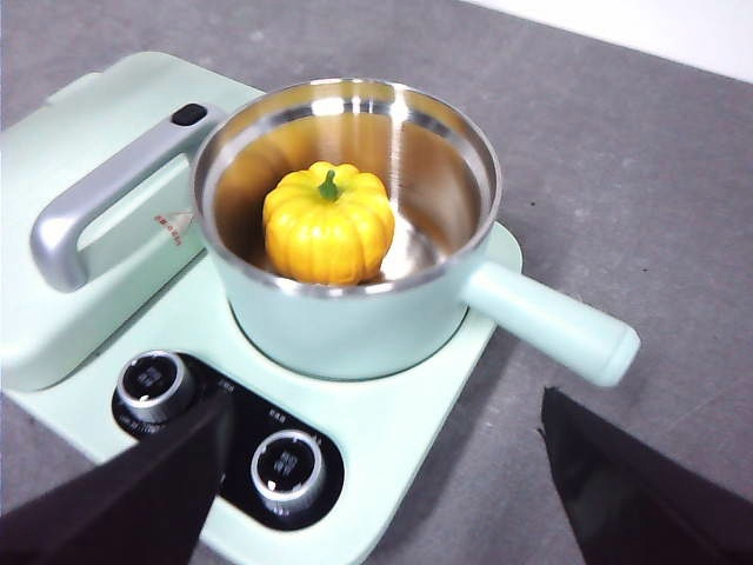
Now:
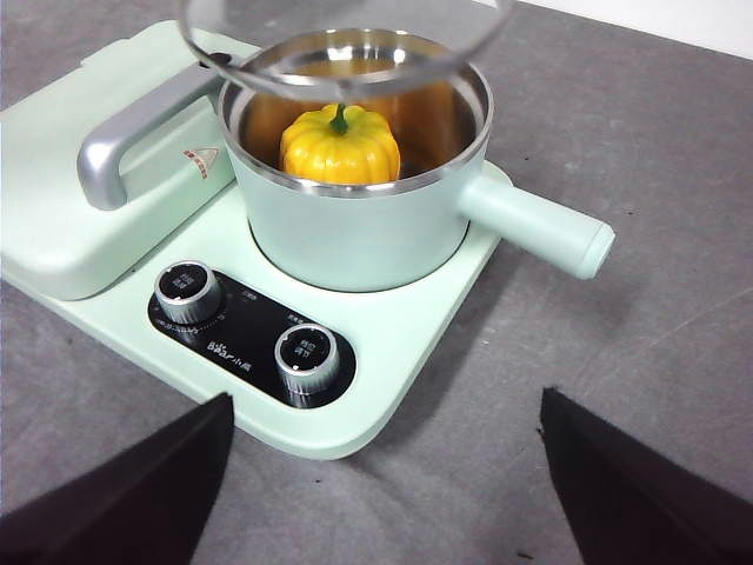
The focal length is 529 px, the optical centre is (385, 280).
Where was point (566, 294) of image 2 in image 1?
hidden
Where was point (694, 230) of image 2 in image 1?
[714, 289]
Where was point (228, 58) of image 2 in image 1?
[204, 112]
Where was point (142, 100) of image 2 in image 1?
[107, 165]
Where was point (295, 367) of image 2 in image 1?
[275, 488]
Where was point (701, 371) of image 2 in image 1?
[723, 460]
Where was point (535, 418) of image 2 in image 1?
[544, 518]
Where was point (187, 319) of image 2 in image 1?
[155, 419]
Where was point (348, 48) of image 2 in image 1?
[337, 102]
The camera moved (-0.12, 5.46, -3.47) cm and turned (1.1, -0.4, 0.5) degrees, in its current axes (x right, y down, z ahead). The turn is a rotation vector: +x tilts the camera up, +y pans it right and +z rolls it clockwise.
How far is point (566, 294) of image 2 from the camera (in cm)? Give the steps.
Match in image 1: hidden, so can't triangulate
Estimated depth ≈ 39.8 cm
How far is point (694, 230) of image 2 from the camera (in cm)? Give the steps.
Match in image 1: (714, 289)
Lens distortion: small
Without the rotation = (714, 289) rotated by (-1.1, 0.4, -0.5) degrees = (719, 296)
Disparity in y = 296 - 230 = 66 px
Pixels from centre = 296 - 280 = 16 px
Depth = (focal length * move down - pixels from centre * move ahead) / disparity = (529 * 5.46 - 16 * (-3.47)) / 66 = (2888.34 - (-55.52)) / 66 = 2943.86 / 66 = 44.6 cm
